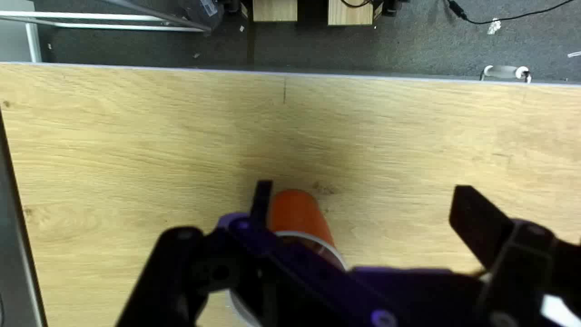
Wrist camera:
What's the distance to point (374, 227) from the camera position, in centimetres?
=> 37.8 centimeters
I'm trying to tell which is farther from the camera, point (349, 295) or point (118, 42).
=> Point (118, 42)
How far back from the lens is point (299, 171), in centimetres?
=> 36.0 centimeters
